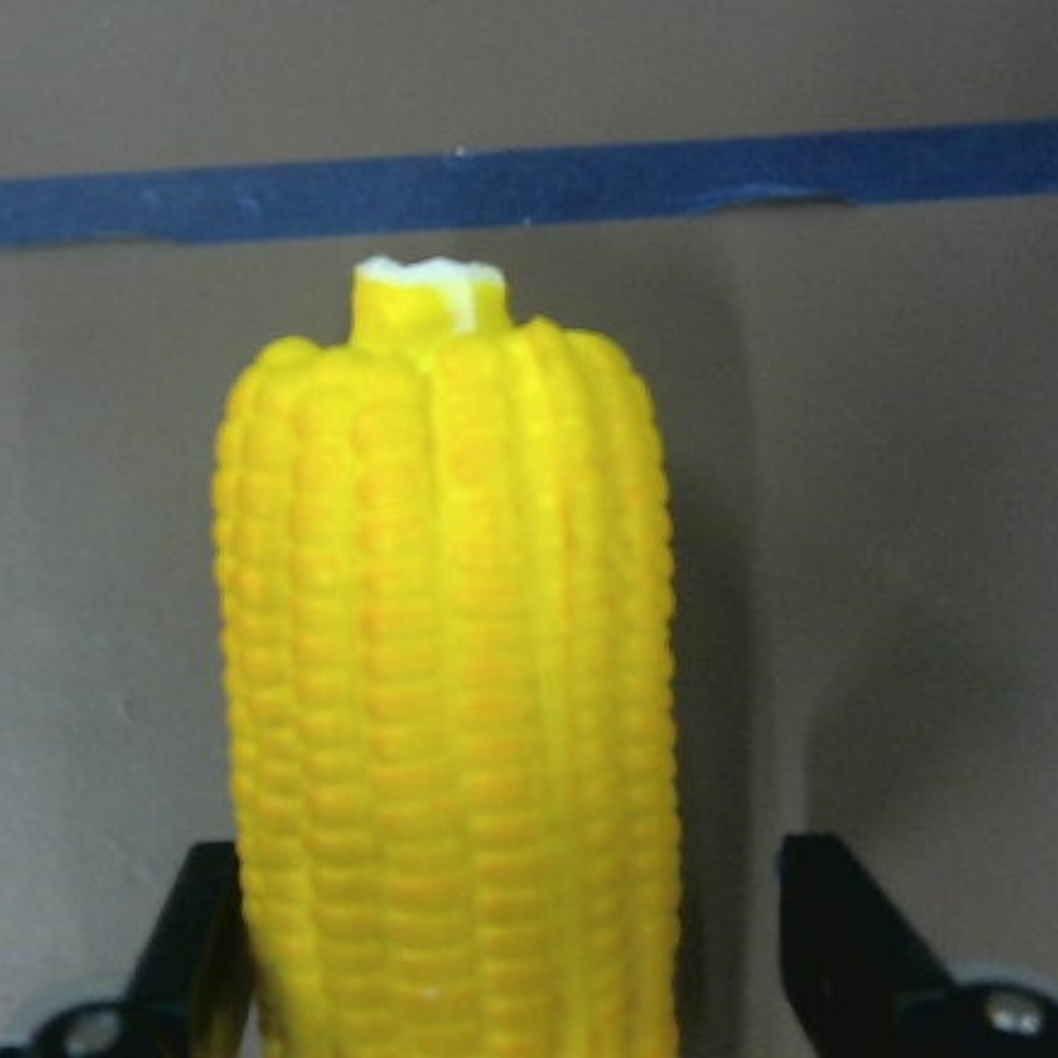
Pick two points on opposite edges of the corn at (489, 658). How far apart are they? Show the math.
Actual size ≈ 4.9 cm
Endpoints: (223, 664), (672, 655)
Size in pixels = √((672 − 223)² + (664 − 655)²) = 449 px
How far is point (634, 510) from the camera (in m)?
0.115
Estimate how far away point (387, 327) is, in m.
0.118
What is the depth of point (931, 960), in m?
0.117
